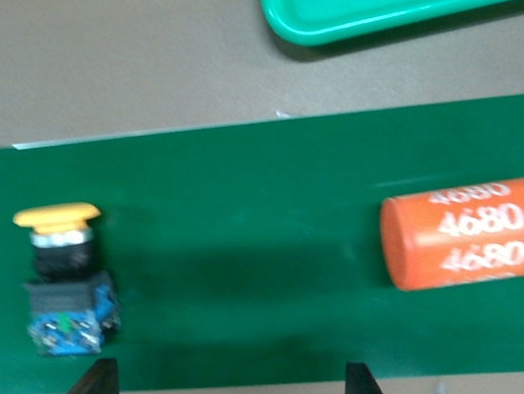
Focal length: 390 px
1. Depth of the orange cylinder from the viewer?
Roughly 6.8 in.
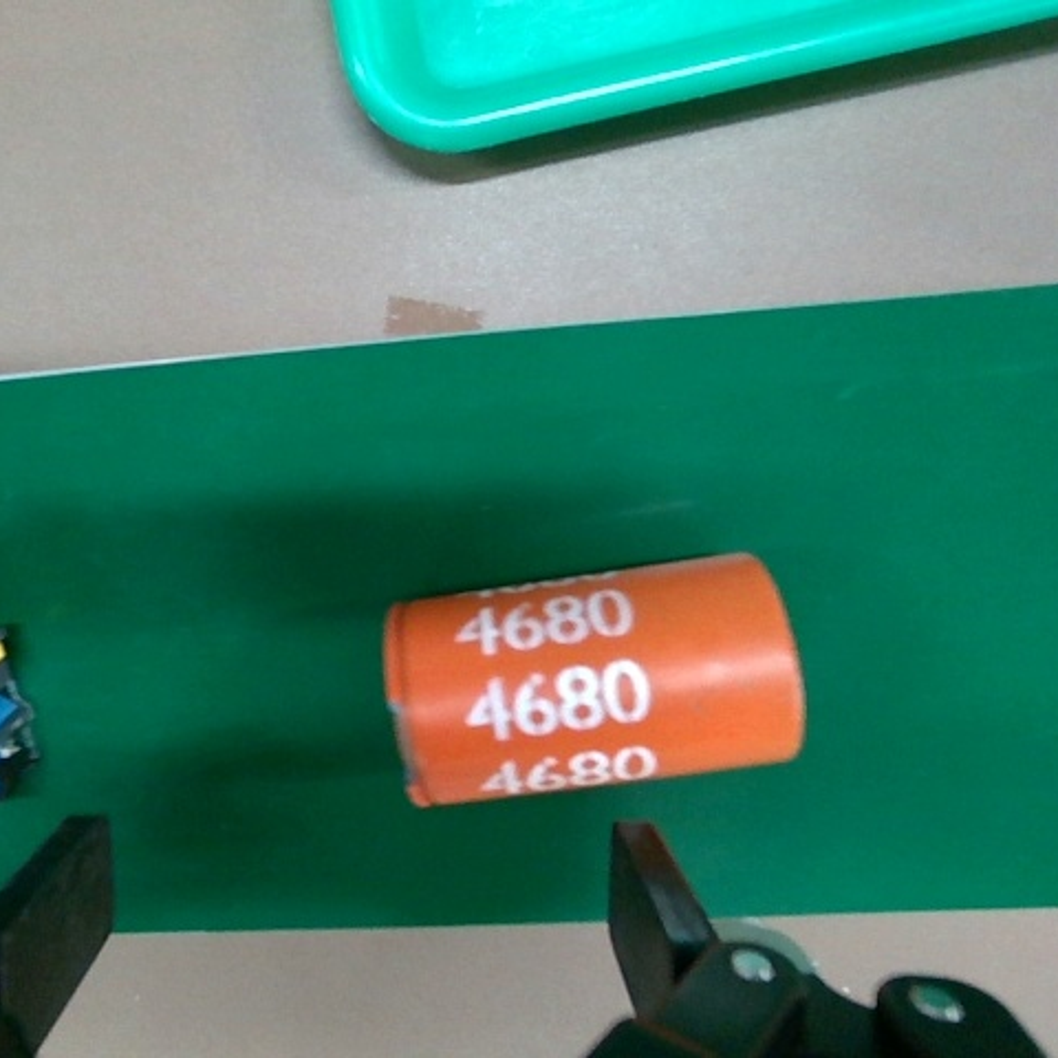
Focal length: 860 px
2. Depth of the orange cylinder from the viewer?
Roughly 6.4 in.
